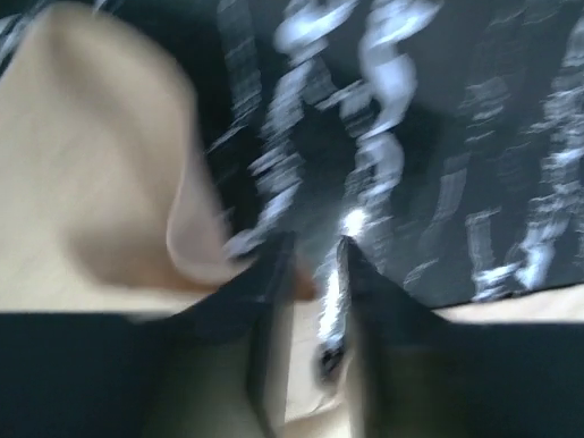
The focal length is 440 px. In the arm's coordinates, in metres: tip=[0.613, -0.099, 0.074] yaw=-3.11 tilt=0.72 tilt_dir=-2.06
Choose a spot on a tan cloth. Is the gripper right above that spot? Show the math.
Tan cloth: at (90, 208)
Spot straight below the gripper: (267, 202)
Offset right in the picture: about -0.072 m
Offset up in the picture: about 0.005 m
Picture right, in the arm's axes = (cos(yaw), sin(yaw)) = (cos(-3.11), sin(-3.11)) = (-1.000, -0.032)
Picture up, in the arm's axes = (-sin(yaw), cos(yaw)) = (0.032, -1.000)
Move = offset right * picture right + offset up * picture up = -0.072 * (-1.000, -0.032) + 0.005 * (0.032, -1.000) = (0.072, -0.003) m
Goal = tip + move = (0.613, -0.099) + (0.072, -0.003) = (0.685, -0.102) m
Length of the move = sqrt(0.072^2 + (-0.003)^2) = 0.072 m
Lined up (within 0.02 m)? 0.072 >= 0.02, so no
